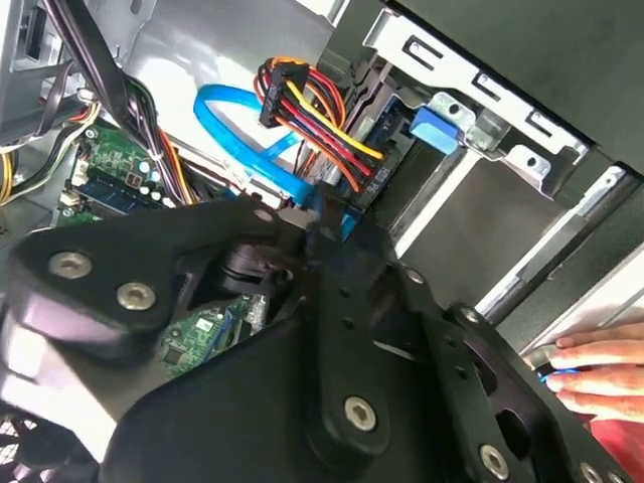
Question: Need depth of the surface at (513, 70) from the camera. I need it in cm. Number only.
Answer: 11.5

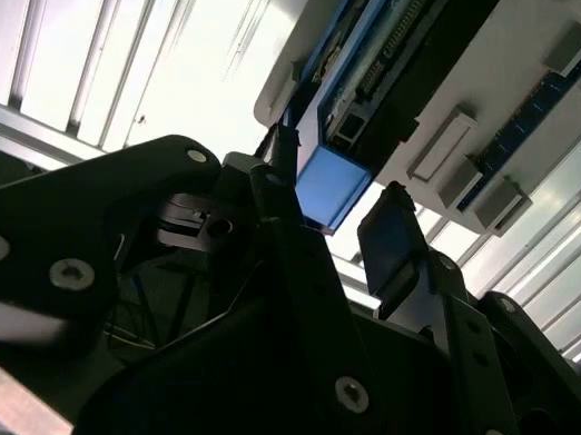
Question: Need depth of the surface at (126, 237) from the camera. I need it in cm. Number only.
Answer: 9.0

